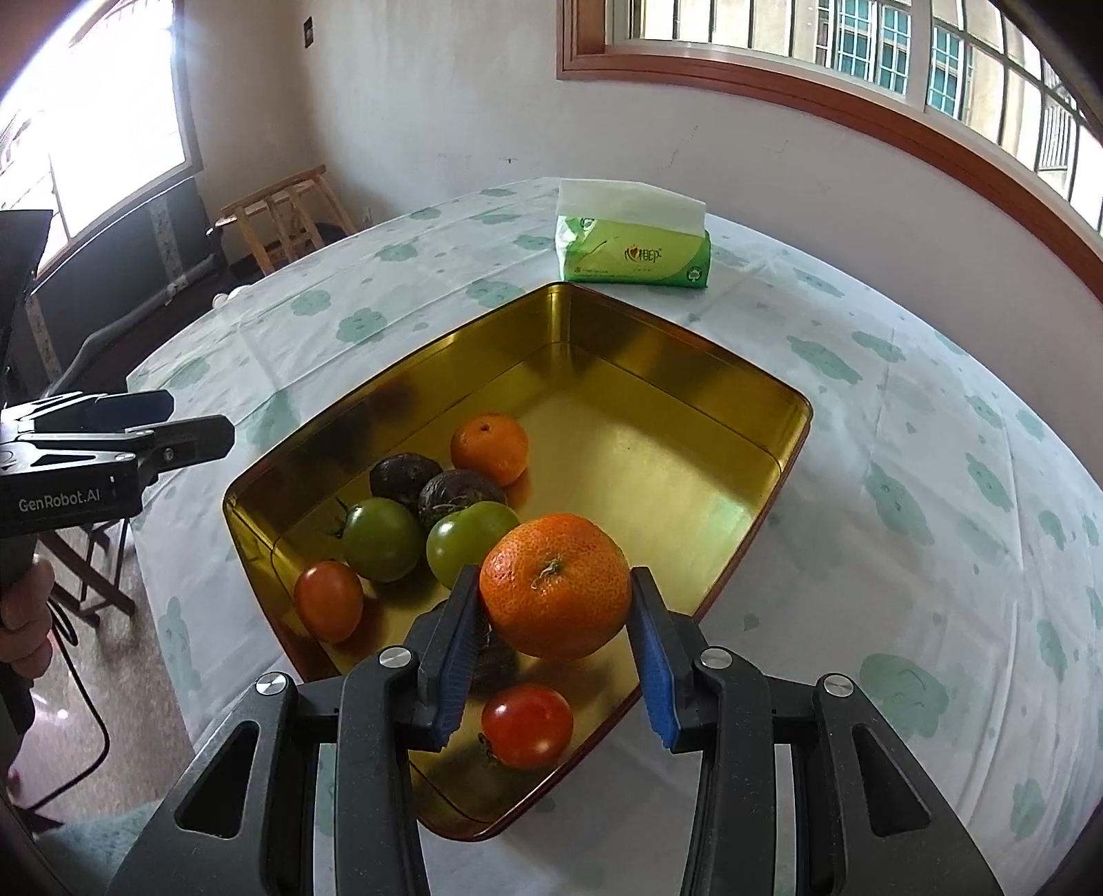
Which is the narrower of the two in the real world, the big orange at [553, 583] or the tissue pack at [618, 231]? the big orange
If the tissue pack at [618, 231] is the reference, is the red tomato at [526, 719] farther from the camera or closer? closer
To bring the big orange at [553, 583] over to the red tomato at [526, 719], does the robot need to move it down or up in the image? down
